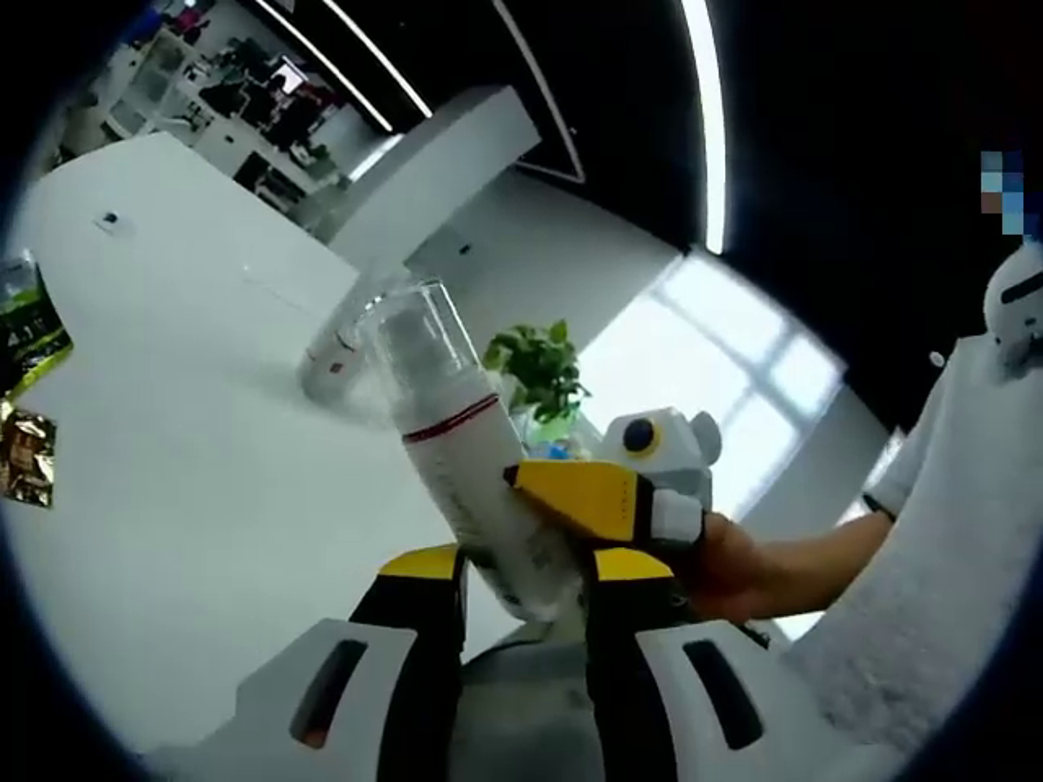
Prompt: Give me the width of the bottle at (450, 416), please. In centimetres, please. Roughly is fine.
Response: 3 cm

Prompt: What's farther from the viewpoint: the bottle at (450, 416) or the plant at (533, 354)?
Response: the plant

